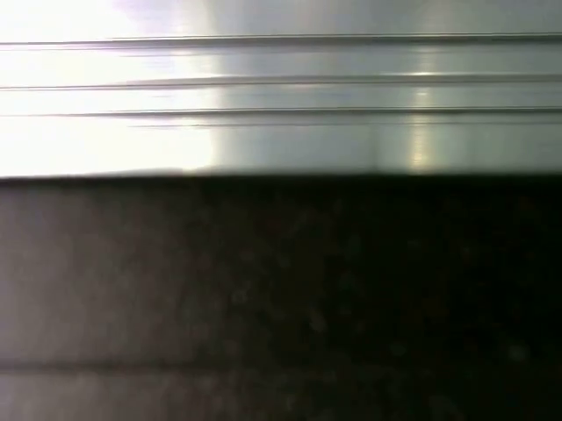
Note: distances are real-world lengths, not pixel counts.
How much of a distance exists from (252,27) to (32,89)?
0.124 m

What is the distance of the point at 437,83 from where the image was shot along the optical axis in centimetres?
18.0

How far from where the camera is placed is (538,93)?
6.93 inches

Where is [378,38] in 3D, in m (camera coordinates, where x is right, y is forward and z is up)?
(0.052, 0.182, 0.093)

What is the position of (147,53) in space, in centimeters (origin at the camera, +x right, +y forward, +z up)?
(-7.1, 18.5, 8.7)

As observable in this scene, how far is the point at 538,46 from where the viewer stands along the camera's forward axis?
0.177 metres

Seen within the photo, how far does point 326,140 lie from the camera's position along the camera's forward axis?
0.182 m

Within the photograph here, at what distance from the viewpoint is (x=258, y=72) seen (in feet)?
0.604

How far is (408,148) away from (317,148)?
1.85 inches

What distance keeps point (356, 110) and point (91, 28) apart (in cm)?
14.9

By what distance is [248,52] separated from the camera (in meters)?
0.184

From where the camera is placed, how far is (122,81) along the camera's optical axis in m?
0.186

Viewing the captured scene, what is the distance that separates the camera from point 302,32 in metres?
0.183

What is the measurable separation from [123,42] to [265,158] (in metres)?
0.099

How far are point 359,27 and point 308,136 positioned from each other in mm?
63

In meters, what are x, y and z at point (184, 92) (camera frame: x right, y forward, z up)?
(-0.051, 0.185, 0.066)

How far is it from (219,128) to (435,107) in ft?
0.371

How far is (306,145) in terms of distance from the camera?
0.183m
